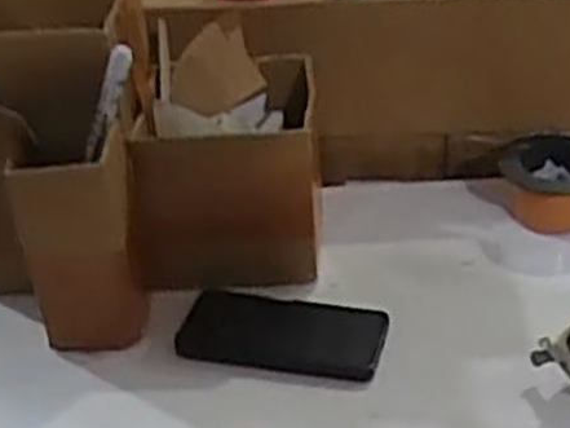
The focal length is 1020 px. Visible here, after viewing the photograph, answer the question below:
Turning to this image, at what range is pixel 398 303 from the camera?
879 millimetres

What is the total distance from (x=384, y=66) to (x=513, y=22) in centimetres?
13.5

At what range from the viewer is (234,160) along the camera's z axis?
0.834m

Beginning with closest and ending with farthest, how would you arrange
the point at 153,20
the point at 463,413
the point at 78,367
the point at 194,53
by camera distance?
the point at 463,413, the point at 78,367, the point at 194,53, the point at 153,20

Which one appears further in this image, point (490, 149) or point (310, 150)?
point (490, 149)

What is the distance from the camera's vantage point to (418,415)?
75.9 cm

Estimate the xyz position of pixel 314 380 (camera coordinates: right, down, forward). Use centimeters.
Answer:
(2.3, 13.0, 79.8)

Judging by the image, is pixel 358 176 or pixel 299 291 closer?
pixel 299 291

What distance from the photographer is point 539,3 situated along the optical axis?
0.977m

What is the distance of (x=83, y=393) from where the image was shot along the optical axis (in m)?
0.816

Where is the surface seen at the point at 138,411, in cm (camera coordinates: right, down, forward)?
(-11.1, 15.1, 79.3)

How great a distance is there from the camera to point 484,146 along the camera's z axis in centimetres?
101.8

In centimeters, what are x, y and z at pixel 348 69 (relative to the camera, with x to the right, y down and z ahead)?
(5.9, -13.5, 94.6)

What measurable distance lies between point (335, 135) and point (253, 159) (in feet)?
0.514

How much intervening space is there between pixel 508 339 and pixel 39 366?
15.05 inches

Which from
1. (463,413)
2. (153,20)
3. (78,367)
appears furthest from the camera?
(153,20)

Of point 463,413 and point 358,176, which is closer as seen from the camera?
point 463,413

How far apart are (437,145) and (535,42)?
140 mm

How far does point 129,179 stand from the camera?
31.84 inches

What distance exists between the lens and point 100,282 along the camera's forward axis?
89.9cm

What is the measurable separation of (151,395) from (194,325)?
2.81 inches

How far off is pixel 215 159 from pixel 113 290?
16.8 cm

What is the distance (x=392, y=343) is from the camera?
2.693 ft
